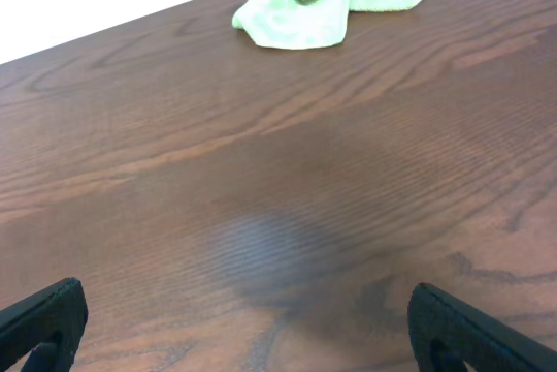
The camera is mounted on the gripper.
Left of the end effector or right of it, where's the green cloth near (284, 25)?
A) left B) right
B)
Find how much the green cloth near (284, 25) is above or below the end effector axis, per the wrist camera.
A) 0.080 m down B) 0.080 m up
B)
